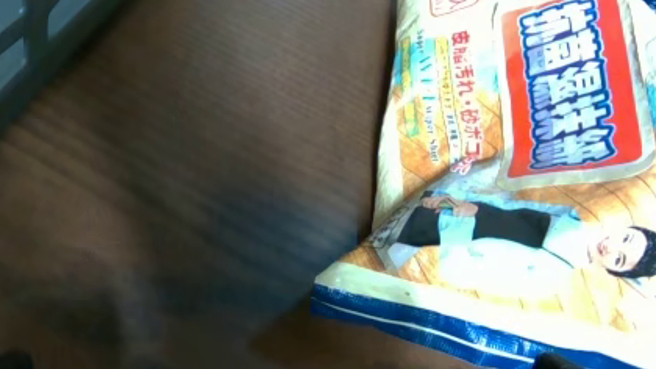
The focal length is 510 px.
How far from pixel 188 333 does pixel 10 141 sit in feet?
0.311

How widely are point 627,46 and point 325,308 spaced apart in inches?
5.68

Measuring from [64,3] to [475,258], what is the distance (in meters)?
0.163

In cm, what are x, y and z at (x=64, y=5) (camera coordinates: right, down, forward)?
(-8.9, -6.1, 16.5)

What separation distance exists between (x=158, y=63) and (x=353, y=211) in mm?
104

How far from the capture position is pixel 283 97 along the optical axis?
22.9 centimetres

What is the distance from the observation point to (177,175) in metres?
0.193

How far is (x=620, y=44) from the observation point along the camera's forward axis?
0.642ft

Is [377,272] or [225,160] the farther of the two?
[225,160]

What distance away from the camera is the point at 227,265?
0.613 ft

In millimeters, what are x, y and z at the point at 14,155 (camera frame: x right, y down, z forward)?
(-112, -11, 171)

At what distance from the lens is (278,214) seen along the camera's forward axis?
20.4 centimetres

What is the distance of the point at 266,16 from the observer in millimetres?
245

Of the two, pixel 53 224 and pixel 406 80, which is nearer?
pixel 53 224

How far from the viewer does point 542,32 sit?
0.210 metres

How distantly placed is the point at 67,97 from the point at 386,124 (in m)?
0.133

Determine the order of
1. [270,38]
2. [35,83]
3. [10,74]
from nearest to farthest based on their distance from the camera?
[10,74] → [35,83] → [270,38]

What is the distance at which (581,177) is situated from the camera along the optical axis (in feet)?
0.601

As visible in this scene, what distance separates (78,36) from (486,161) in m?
0.164

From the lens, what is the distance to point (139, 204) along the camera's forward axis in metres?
0.183

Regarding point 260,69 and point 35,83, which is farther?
point 260,69

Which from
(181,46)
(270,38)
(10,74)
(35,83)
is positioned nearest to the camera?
(10,74)

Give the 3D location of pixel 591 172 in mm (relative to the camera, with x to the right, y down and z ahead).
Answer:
(89, -4, 182)
